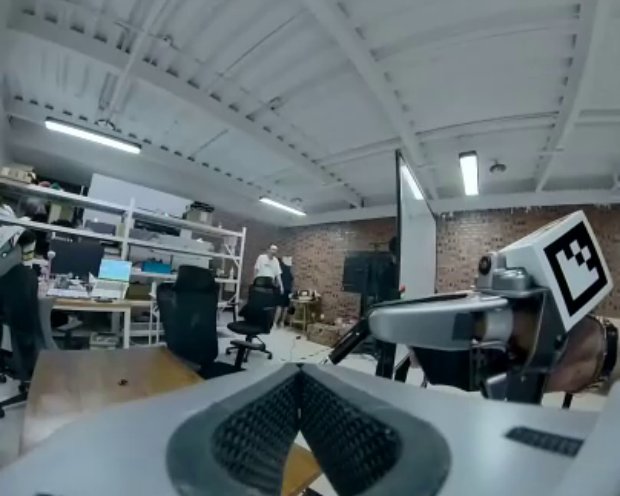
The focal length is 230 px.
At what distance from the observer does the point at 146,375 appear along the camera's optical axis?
678 millimetres

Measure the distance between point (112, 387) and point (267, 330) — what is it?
254.1 centimetres

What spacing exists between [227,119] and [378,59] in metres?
1.574

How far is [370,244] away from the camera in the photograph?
4499 mm

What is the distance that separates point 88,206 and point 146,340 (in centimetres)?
201.7

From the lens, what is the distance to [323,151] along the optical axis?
315.7 centimetres

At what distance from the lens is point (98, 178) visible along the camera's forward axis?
3.416 m

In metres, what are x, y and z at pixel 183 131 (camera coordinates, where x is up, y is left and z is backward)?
(1.561, 1.648, -2.642)

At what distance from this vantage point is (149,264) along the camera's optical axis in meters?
2.829

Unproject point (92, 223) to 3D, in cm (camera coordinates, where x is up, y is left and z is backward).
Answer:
(47.5, 383.0, -314.9)

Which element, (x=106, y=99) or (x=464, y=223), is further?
(x=464, y=223)

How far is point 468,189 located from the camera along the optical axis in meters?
2.785

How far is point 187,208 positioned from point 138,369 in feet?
11.681

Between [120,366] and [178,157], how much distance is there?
3.460 meters

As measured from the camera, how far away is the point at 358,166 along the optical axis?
3.459 m

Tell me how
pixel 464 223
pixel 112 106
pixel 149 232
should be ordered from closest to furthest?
pixel 112 106 < pixel 464 223 < pixel 149 232

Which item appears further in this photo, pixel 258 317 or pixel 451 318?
pixel 258 317

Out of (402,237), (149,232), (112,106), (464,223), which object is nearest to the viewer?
(402,237)

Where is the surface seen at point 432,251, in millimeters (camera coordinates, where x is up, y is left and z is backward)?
(-17, -864, -1549)

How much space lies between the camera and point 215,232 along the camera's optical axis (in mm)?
3778

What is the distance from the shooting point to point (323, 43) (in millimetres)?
1475

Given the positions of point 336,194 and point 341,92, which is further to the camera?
point 336,194

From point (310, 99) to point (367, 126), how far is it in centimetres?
76.2
